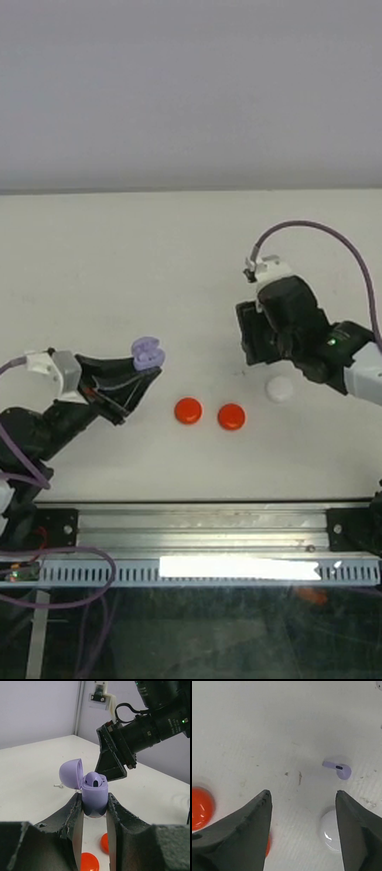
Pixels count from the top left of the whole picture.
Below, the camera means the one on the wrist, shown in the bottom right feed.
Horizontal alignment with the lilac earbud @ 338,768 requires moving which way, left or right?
right
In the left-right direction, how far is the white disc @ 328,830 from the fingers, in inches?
1.1 in to the right
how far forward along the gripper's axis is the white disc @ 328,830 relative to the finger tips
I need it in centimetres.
2.9 cm
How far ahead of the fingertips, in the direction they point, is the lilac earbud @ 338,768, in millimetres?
75 mm
